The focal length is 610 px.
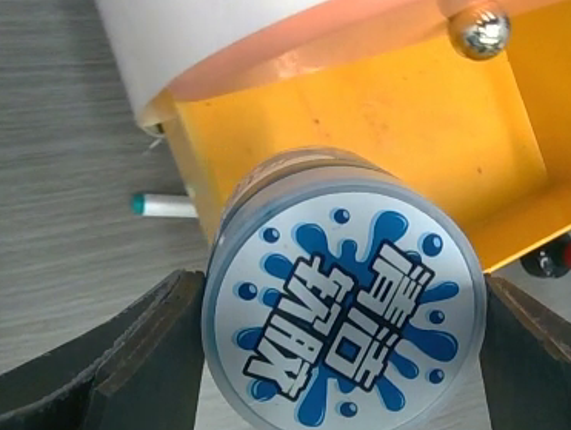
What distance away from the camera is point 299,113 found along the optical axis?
31.0cm

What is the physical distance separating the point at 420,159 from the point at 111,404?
269 mm

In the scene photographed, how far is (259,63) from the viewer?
0.626 feet

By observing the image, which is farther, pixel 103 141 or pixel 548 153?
pixel 103 141

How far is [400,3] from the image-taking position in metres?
0.174

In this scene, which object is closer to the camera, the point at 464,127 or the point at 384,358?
the point at 384,358

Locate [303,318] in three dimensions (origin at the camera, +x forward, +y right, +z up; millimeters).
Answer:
(131, 4, -22)

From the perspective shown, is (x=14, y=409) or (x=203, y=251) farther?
(x=203, y=251)

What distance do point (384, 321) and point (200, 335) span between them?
0.040 metres

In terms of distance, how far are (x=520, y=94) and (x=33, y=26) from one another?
0.290 m

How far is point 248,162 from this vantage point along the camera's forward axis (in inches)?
11.87

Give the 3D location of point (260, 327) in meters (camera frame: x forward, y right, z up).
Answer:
(0.131, -0.005, -0.024)

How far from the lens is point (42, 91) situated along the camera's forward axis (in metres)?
0.367

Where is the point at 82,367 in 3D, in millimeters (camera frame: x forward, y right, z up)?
(89, -28, -22)

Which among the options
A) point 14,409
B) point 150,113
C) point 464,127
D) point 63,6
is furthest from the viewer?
point 63,6

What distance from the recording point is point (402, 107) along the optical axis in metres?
0.328

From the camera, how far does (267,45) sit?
0.182 metres

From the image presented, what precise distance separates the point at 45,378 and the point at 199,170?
151 mm

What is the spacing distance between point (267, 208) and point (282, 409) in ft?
0.147

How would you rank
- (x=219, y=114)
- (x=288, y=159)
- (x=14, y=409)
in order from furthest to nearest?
(x=219, y=114), (x=288, y=159), (x=14, y=409)

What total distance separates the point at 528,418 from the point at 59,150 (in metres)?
0.329

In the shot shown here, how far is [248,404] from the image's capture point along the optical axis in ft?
0.440

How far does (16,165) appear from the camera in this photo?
14.28 inches
